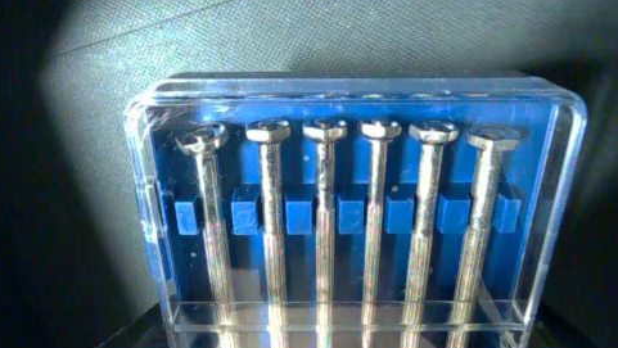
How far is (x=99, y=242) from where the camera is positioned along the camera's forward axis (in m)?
0.123

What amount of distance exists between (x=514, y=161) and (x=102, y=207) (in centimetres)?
10.7

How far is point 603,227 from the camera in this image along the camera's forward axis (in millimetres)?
108

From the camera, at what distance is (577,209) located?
0.108 metres

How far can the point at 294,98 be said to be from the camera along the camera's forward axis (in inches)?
2.64

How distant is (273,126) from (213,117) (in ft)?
0.033

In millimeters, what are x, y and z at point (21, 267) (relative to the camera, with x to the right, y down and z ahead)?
(-87, 28, 127)

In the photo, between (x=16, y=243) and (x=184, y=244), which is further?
(x=16, y=243)

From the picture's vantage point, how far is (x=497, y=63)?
100 millimetres

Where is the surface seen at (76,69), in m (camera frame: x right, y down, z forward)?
(-0.060, -0.027, 0.109)

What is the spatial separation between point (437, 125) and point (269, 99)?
0.090ft

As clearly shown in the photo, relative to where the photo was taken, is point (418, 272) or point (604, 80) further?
point (604, 80)

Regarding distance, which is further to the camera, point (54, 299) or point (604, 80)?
point (54, 299)

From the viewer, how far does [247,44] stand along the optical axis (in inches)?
4.08

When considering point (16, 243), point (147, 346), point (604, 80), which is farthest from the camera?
point (16, 243)

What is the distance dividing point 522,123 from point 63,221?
0.398 ft

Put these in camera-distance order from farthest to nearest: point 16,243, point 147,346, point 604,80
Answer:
1. point 16,243
2. point 604,80
3. point 147,346

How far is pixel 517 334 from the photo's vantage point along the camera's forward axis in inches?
3.01

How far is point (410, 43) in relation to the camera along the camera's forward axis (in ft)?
0.328

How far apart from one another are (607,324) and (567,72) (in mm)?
73

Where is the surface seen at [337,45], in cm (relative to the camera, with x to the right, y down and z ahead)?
(0.7, -3.1, 10.2)

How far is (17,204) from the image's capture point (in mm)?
121

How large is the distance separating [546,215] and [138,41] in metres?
0.099
